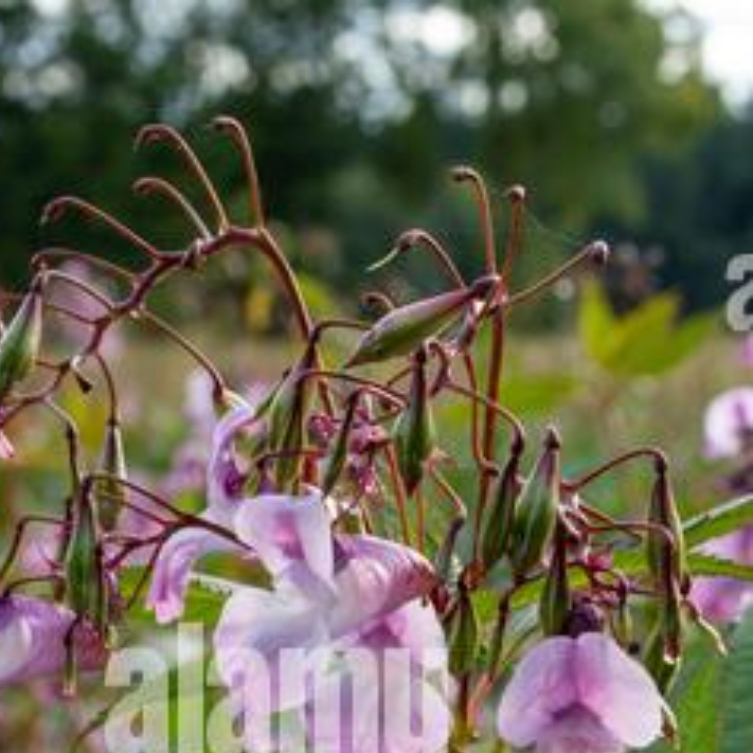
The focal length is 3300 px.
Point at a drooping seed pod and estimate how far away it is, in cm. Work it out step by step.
Position in the image: (538, 506)
Edges: (519, 576), (554, 430)
Apparent size = sqrt((554 - 519)**2 + (576 - 430)**2) = 150 px
Actual size ~ 1.9 cm
Depth = focal length * actual size / apparent size = 3300 * 1.9 / 150 = 41.8 cm
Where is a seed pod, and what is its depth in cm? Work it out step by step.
Position in the image: (414, 325)
Edges: (347, 363), (494, 278)
Apparent size = sqrt((494 - 347)**2 + (363 - 278)**2) = 170 px
Actual size ~ 2.3 cm
Depth = focal length * actual size / apparent size = 3300 * 2.3 / 170 = 44.6 cm
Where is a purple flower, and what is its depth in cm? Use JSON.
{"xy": [335, 643], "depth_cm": 42.9}
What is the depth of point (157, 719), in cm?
49.6
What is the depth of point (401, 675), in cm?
43.0
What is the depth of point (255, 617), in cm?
42.7
